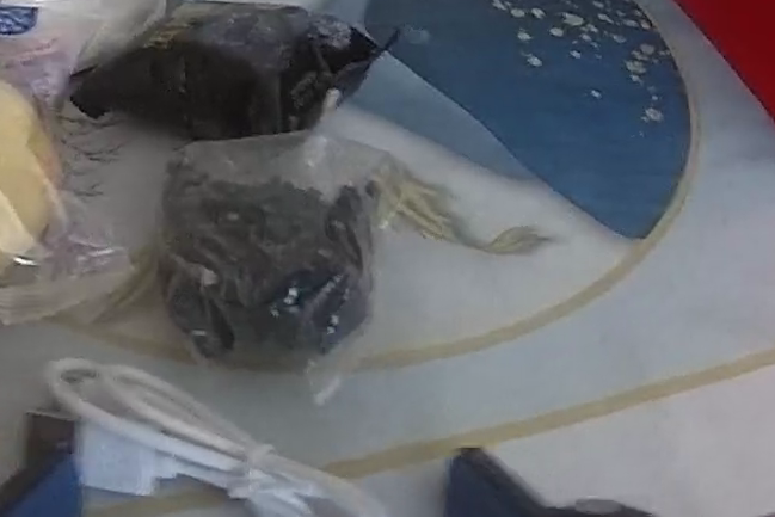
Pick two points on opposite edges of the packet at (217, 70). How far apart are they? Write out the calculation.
Physical size ≈ 6.7 cm
Edge pixels: (99, 65), (364, 78)
Size in pixels = √((364 - 99)² + (78 - 65)²) = 265 px
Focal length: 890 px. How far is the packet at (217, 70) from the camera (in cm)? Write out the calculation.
Depth = focal length × physical size / size in pixels = 890 × 6.7 / 265 = 22.5 cm
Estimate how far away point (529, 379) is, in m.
0.186
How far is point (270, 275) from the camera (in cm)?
17.7
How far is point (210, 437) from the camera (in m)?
0.167
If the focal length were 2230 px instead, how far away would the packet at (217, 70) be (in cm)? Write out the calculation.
Depth = focal length × physical size / size in pixels = 2230 × 6.7 / 265 = 56.4 cm
